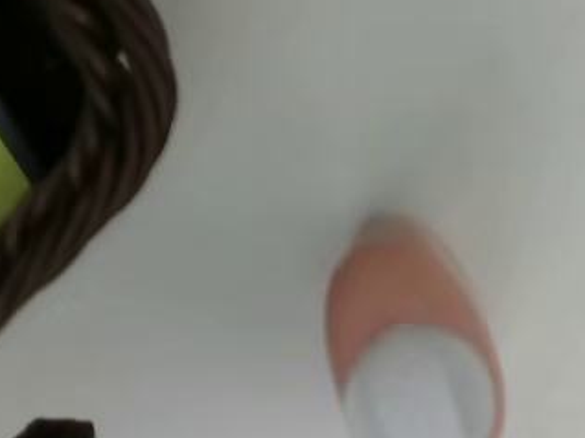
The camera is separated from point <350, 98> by 30.7 centimeters.
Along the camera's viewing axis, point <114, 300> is 31.7 centimeters out.
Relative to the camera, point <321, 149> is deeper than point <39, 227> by 8.8 centimeters.
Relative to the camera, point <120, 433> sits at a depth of 32.0 centimeters.
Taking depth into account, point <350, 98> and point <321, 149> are 1.6 centimeters apart.
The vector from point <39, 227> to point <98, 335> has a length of 10.3 centimeters.
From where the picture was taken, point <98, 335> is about 31.8 centimeters away.
